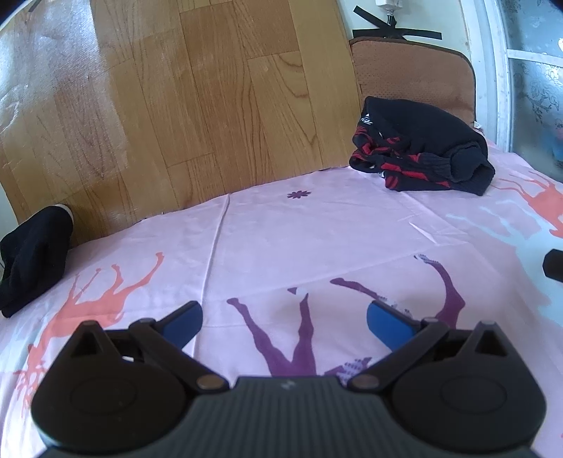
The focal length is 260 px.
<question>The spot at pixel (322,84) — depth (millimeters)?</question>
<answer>Approximately 396 millimeters.</answer>
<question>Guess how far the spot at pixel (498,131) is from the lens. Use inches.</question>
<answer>About 18.6 inches from the camera.</answer>
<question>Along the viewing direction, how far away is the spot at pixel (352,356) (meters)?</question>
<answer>Its depth is about 0.150 meters.</answer>
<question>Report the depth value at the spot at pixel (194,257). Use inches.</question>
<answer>About 11.4 inches from the camera.</answer>
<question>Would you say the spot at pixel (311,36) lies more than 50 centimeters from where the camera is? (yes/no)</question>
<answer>no</answer>
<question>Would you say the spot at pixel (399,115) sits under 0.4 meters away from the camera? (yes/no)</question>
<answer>yes</answer>
